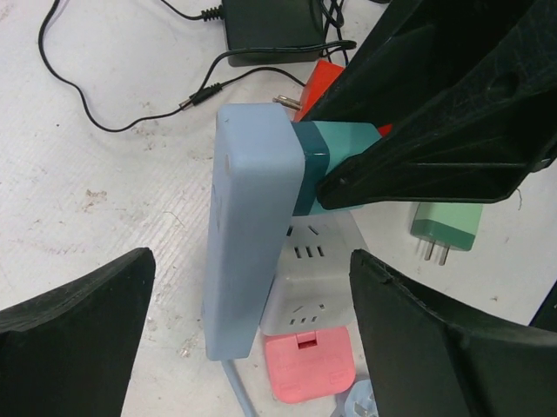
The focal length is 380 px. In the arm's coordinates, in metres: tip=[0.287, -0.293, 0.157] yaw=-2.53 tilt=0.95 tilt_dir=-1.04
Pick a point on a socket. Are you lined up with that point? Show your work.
Socket: at (310, 297)
Going straight down, the gripper lands at: (249, 254)
Gap right in the image ≈ 0.034 m
Gap up in the image ≈ -0.024 m
Image right, in the arm's axes = (cos(yaw), sin(yaw)) = (cos(-2.53), sin(-2.53)) = (-0.819, -0.574)
Image up, in the arm's axes = (-sin(yaw), cos(yaw)) = (0.574, -0.819)
Move = gap right × image right + gap up × image up = 0.034 × (-0.819, -0.574) + (-0.024) × (0.574, -0.819) = (-0.042, 0.000) m
Target = tip + move = (0.287, -0.293) + (-0.042, 0.000) = (0.245, -0.293) m
Length of the move = √((-0.042)² + 0.000²) = 0.042 m
Lined up (within 0.02 m)? 0.042 ≥ 0.02, so no
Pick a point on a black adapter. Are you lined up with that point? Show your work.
Black adapter: at (266, 23)
Going straight down, the gripper lands at: (249, 254)
Gap right in the image ≈ 0.017 m
Gap up in the image ≈ 0.159 m
Image right, in the arm's axes = (cos(yaw), sin(yaw)) = (cos(-2.53), sin(-2.53)) = (-0.819, -0.574)
Image up, in the arm's axes = (-sin(yaw), cos(yaw)) = (0.574, -0.819)
Move = gap right × image right + gap up × image up = 0.017 × (-0.819, -0.574) + 0.159 × (0.574, -0.819) = (0.077, -0.140) m
Target = tip + move = (0.287, -0.293) + (0.077, -0.140) = (0.364, -0.433) m
Length of the move = √(0.077² + (-0.140)²) = 0.160 m
Lined up (within 0.02 m)? 0.160 ≥ 0.02, so no
